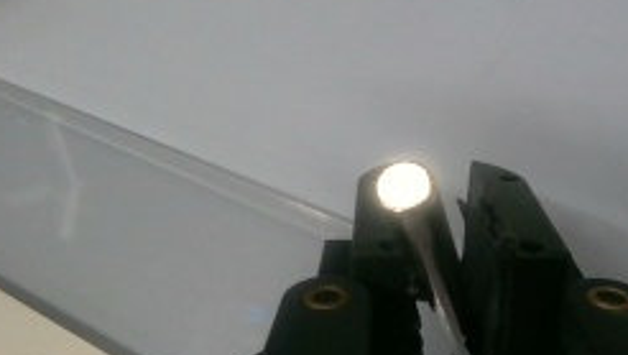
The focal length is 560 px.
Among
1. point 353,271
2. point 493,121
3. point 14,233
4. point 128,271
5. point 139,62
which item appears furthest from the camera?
point 139,62

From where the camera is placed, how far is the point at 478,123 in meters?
0.146

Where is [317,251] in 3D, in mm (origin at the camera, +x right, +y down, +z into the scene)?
(1, 19, 143)

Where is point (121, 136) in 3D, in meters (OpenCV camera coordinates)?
(-0.065, -0.014, 0.200)

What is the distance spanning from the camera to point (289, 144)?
168 millimetres

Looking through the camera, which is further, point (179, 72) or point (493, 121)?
point (179, 72)

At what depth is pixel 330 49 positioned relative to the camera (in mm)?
183

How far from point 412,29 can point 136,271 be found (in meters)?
0.110

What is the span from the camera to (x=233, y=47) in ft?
0.668

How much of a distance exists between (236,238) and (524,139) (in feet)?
0.269

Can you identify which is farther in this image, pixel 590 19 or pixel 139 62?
pixel 139 62

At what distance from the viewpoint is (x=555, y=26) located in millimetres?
153

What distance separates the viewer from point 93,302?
0.164m

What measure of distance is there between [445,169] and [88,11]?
0.188m

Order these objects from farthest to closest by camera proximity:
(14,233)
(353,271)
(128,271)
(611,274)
1. (14,233)
2. (128,271)
3. (611,274)
4. (353,271)

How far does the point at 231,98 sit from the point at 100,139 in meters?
0.051

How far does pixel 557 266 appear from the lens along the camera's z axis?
0.229ft

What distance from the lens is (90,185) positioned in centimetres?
19.2

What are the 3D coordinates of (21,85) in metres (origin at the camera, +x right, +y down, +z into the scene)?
(-0.118, -0.037, 0.242)

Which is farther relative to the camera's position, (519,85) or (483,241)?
(519,85)

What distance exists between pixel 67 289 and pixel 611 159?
0.154 meters

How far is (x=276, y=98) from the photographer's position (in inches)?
7.11

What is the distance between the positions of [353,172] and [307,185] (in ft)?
0.045
